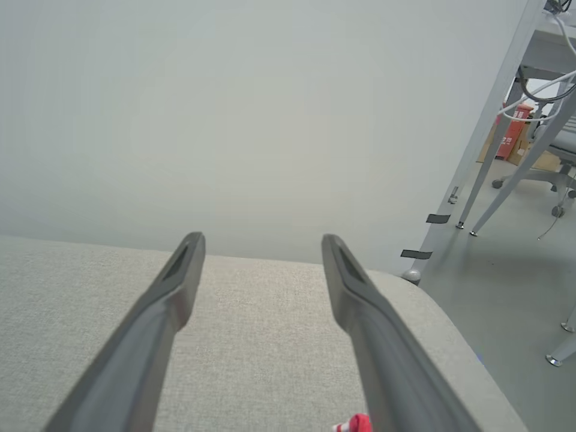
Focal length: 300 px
Q: What's nearer the camera in this picture, the point at (x=80, y=16) or the point at (x=216, y=291)? Answer in a sentence.
A: It looks like the point at (x=216, y=291) is nearer.
Q: From the camera's viewpoint, is the point at (x=455, y=239) closer in than the point at (x=242, y=57)? Write 1 for yes and 0 for no.
A: 0
Q: Please determine how far apart the point at (x=242, y=57) and the point at (x=455, y=239) are. Give it in centimetres. No need to be exact. Answer in a sentence.
A: They're about 150 cm apart.
Q: How far does the camera sit from the point at (x=57, y=339) (centimetres)? No need to be exact. Tell me briefly.
A: 26 cm.
